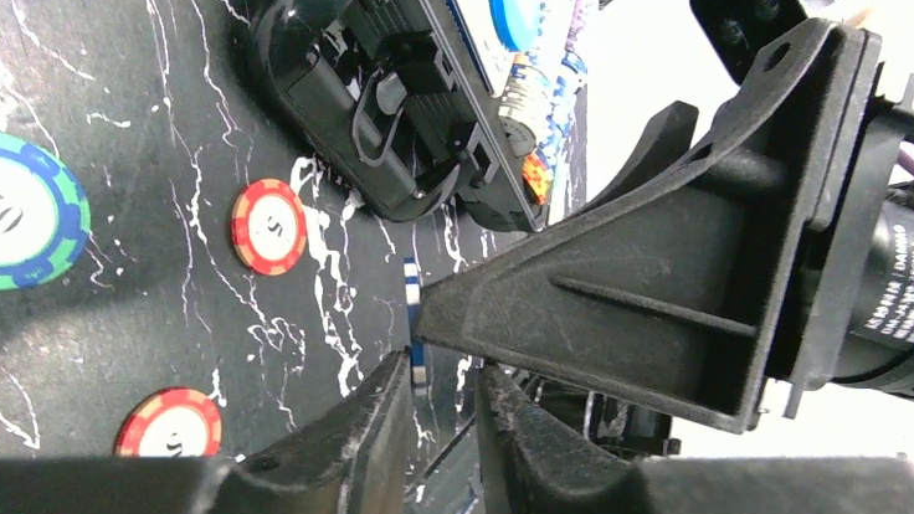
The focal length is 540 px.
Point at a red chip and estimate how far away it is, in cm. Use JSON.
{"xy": [270, 232], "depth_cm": 22.2}
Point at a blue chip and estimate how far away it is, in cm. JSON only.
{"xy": [10, 204], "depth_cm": 13.7}
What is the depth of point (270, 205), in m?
0.221
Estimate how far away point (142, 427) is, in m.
0.179
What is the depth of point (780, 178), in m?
0.130
